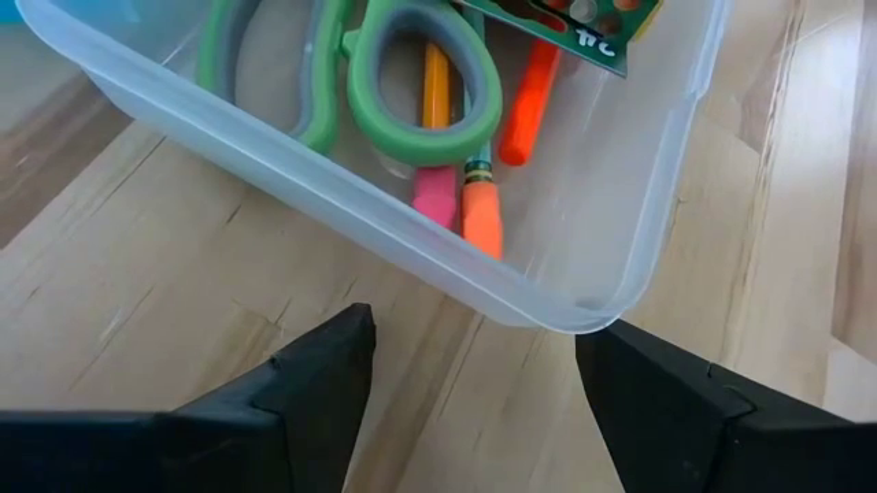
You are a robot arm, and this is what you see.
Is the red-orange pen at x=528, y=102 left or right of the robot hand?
Right

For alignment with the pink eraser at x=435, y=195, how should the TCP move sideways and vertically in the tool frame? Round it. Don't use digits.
One centimetre left; three centimetres up

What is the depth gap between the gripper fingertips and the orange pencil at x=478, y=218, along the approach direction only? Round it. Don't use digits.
One centimetre

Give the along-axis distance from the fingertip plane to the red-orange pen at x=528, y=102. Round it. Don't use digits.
Four centimetres

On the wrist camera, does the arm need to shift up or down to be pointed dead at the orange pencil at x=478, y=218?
Up

